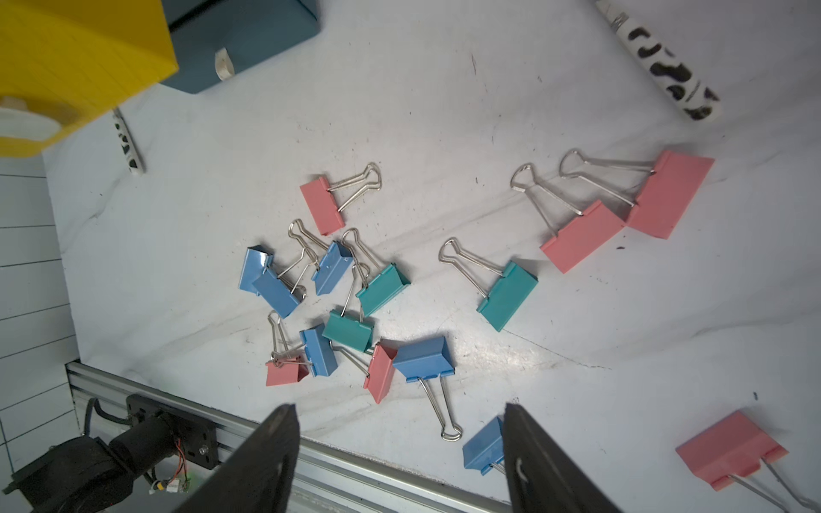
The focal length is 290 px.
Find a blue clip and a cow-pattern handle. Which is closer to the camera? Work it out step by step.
Blue clip: pixel (483, 451), depth ≈ 25.5 cm
Cow-pattern handle: pixel (691, 95), depth ≈ 18.1 cm
Depths: 18.1 < 25.5
Answer: cow-pattern handle
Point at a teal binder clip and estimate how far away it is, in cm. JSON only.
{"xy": [511, 289], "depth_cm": 23.2}
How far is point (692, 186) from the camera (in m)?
0.180
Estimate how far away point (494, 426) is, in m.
0.256
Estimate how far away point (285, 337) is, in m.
0.342
